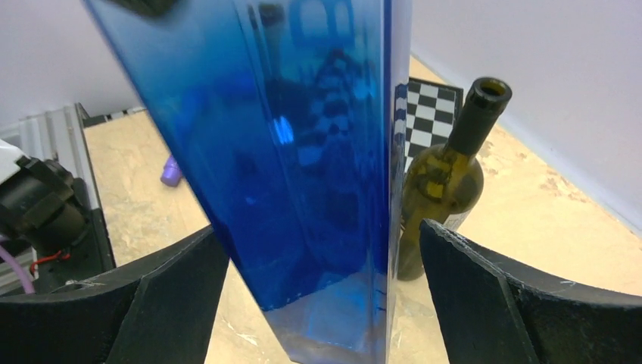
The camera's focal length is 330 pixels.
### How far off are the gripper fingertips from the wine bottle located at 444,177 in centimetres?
19.0 cm

